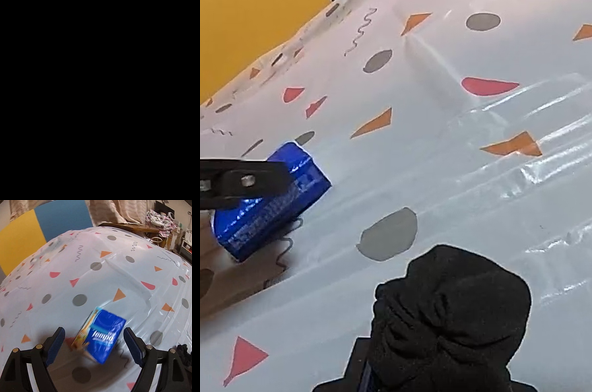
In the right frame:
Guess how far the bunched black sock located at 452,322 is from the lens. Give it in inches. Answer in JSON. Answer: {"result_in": 3.5}
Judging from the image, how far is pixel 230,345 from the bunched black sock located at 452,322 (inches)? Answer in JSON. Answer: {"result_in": 5.5}
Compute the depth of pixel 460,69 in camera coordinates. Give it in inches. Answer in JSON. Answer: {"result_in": 10.6}
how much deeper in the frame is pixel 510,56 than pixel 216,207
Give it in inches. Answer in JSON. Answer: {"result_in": 4.2}
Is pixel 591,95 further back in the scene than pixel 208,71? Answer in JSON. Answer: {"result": false}
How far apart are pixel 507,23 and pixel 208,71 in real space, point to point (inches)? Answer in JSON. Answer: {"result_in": 29.5}
